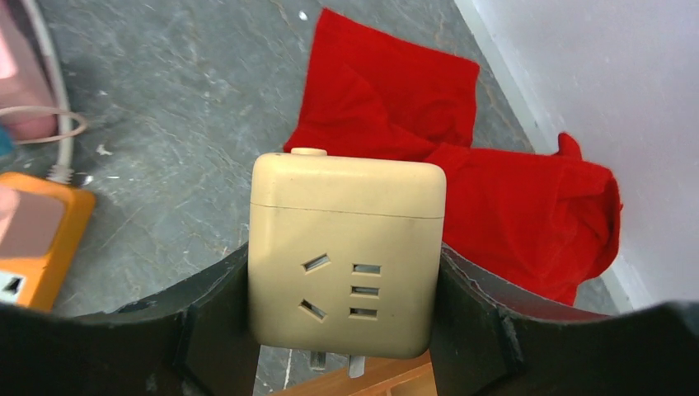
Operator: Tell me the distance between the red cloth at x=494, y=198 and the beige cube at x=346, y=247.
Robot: The red cloth at x=494, y=198 and the beige cube at x=346, y=247 sit about 0.204 m from each other.
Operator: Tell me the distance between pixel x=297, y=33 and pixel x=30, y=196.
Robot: Pixel x=297, y=33 and pixel x=30, y=196 sit about 0.232 m from each other.
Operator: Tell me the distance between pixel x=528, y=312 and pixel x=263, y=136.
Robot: Pixel x=528, y=312 and pixel x=263, y=136 sit about 0.271 m from each other.
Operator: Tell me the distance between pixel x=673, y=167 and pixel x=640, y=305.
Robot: Pixel x=673, y=167 and pixel x=640, y=305 sit about 0.167 m from each other.
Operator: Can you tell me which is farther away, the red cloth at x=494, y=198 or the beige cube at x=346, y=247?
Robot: Of the red cloth at x=494, y=198 and the beige cube at x=346, y=247, the camera is farther from the red cloth.
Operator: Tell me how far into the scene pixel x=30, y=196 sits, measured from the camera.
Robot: The image puts pixel x=30, y=196 at a depth of 0.209 m.
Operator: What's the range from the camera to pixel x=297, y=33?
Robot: The distance between the lens and pixel x=297, y=33 is 0.318 m.
